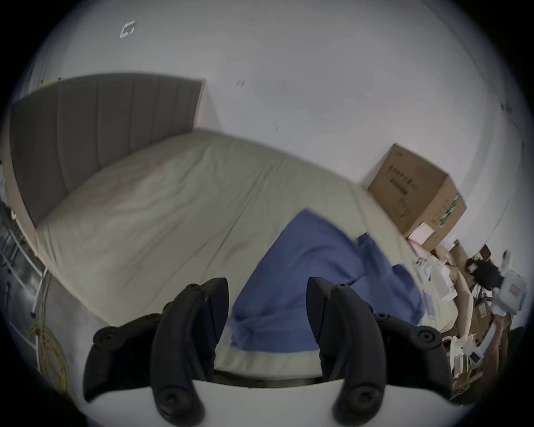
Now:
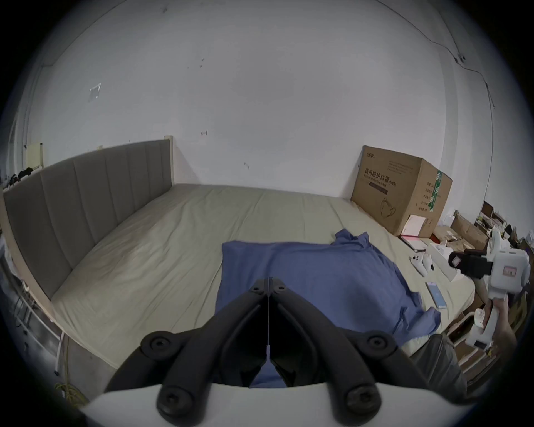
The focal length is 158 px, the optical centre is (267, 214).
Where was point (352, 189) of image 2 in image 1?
[372, 180]
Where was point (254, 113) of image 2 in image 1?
[298, 77]
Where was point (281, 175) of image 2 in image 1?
[308, 145]
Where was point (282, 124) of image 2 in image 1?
[323, 96]
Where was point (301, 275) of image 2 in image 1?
[323, 242]
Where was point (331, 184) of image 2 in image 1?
[353, 169]
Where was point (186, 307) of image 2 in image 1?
[198, 249]
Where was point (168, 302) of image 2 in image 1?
[176, 241]
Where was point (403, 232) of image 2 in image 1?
[411, 235]
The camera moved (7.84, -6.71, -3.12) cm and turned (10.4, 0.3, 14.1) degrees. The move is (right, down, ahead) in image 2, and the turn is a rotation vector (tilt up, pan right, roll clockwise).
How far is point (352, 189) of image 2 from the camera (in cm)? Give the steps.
In image 1: (372, 180)
Lens distortion: too large to triangulate
Depth by eye ≈ 125.1 cm
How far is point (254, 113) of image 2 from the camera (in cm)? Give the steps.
In image 1: (298, 77)
Lens distortion: too large to triangulate
Depth by eye ≈ 95.1 cm
